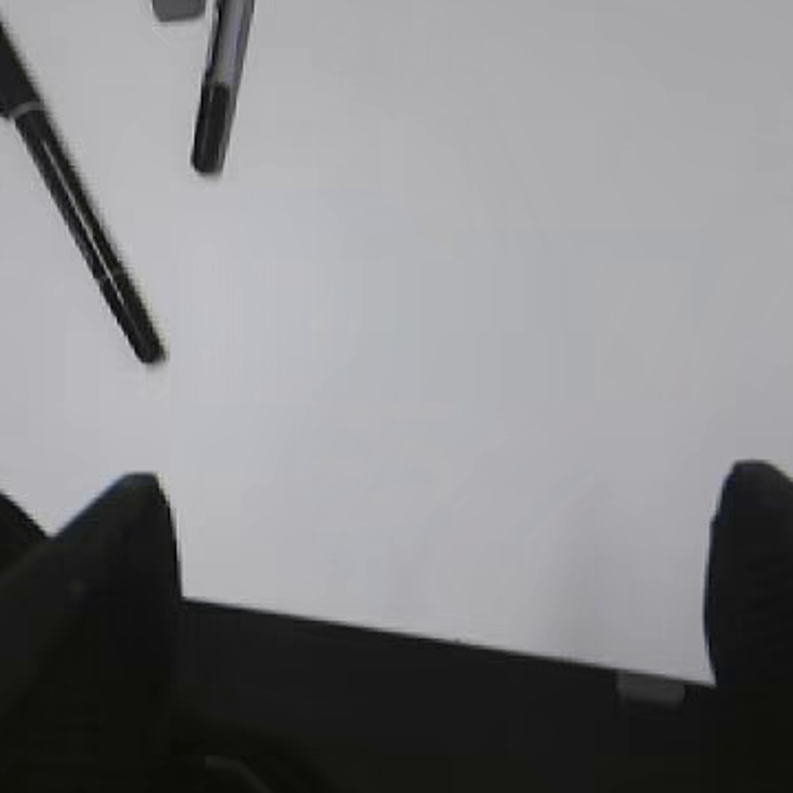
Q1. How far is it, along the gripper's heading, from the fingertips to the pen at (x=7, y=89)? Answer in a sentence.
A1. Looking down the gripper's axis, the fingertips are behind the pen at (x=7, y=89) by 24.6 centimeters.

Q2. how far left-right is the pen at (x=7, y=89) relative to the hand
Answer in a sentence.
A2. Seen from the wrist camera, the pen at (x=7, y=89) is offset from the fingertips by 13.3 centimeters to the left.

